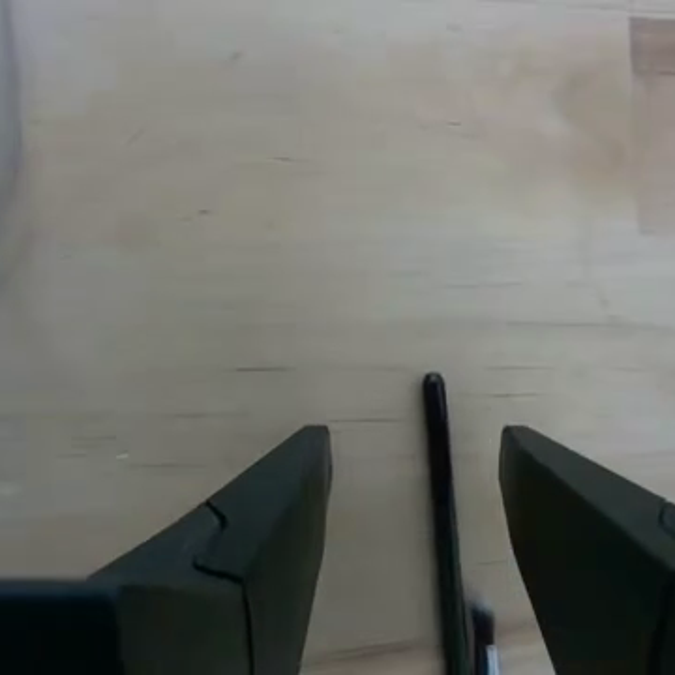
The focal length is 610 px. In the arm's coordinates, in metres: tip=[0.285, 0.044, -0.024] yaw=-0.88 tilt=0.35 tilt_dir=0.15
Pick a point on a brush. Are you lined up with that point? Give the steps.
Brush: pixel (439, 492)
Where the gripper would land: (417, 448)
Offset right in the image ~ 0.004 m
Offset up in the image ~ -0.007 m
Image right, in the arm's axes = (cos(yaw), sin(yaw)) = (cos(-0.88), sin(-0.88)) = (0.637, -0.771)
Image up, in the arm's axes = (-sin(yaw), cos(yaw)) = (0.771, 0.637)
Move = offset right * image right + offset up * image up = 0.004 * (0.637, -0.771) + (-0.007) * (0.771, 0.637) = (-0.003, -0.008) m
Goal = tip + move = (0.285, 0.044) + (-0.003, -0.008) = (0.282, 0.036) m
Distance to move = sqrt((-0.003)**2 + (-0.008)**2) = 0.009 m
Lined up (within 0.02 m)? 0.009 < 0.02, so yes
